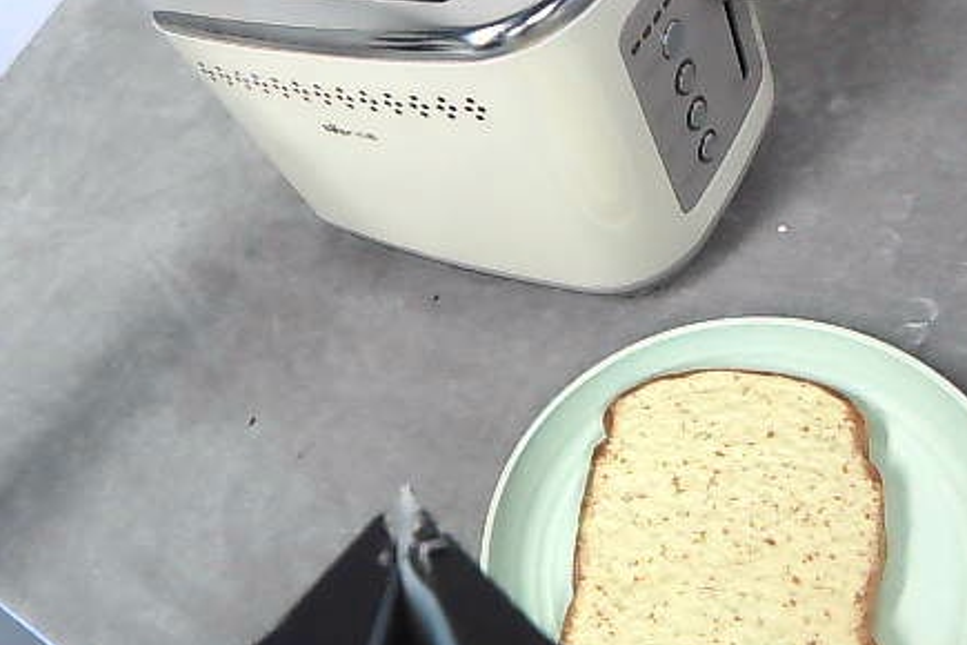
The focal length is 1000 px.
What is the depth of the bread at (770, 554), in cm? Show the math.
Actual size: about 11.2 cm
Edges: (577, 548), (883, 558)
Size in the image = sqrt((883 - 577)^2 + (558 - 548)^2) = 306 px
Distance = focal length * actual size / size in the image = 1000 * 11.2 / 306 = 36.6 cm
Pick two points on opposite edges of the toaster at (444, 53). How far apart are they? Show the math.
Actual size: about 26.9 cm
Edges: (178, 53), (765, 53)
Size in the image = 765 - 178 = 587 px
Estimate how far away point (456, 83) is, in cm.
37.5
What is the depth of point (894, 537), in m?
0.375
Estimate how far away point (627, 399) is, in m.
0.435
